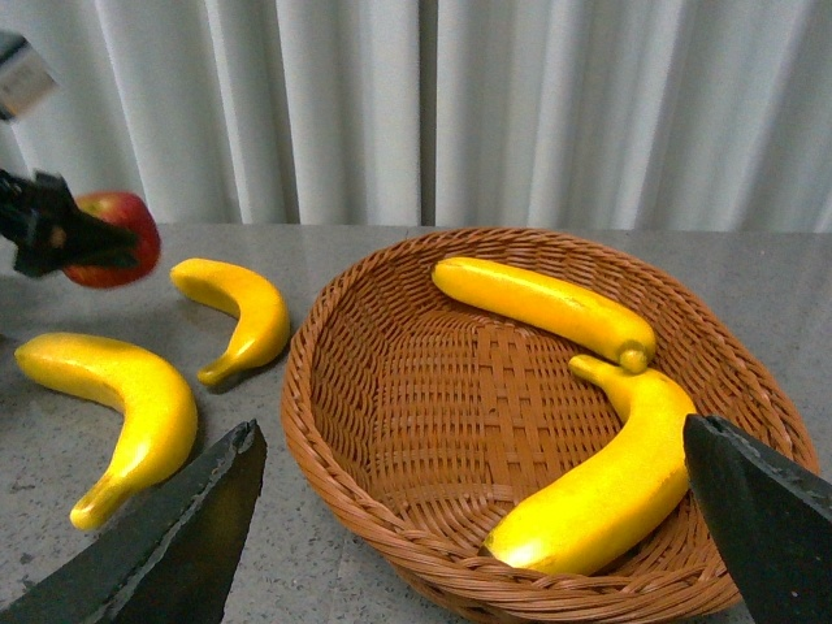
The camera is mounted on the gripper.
Would swinging the camera right bring the apple at [122, 208] closer to the middle of the image?
(A) yes (B) no
Answer:
B
Someone named the side of the apple at [122, 208] that the curved banana at [553, 304] is on and got it right. Which side did they name, left or right?
(A) left (B) right
Answer:
B
With y measured upward from the image's bottom edge, which of the curved banana at [553, 304] or the apple at [122, 208] comes first when sorting by y descending?
(A) the curved banana (B) the apple
Answer:
B
